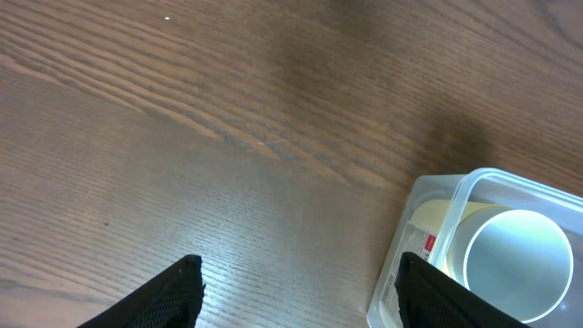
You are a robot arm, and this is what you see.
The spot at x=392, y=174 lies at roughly 303 mm from the camera.
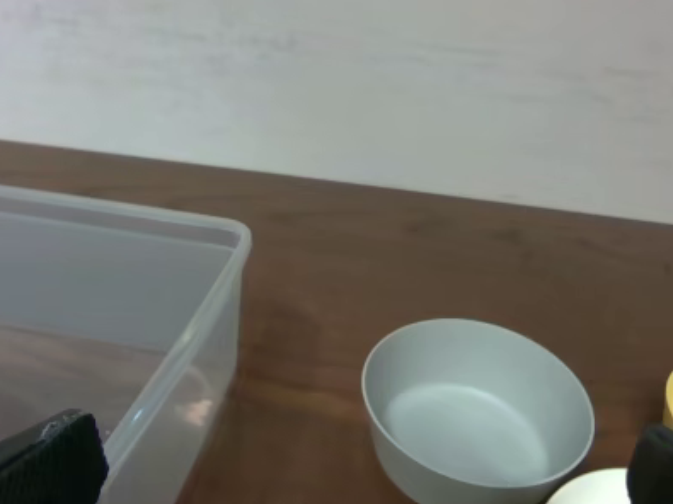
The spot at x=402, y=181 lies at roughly 601 mm from the camera.
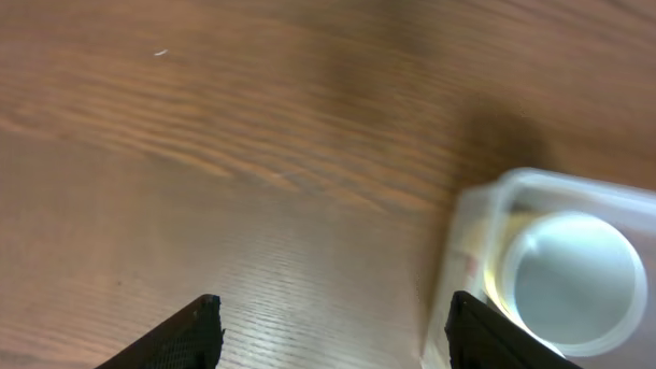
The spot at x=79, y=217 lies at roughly 305 mm from the camera.
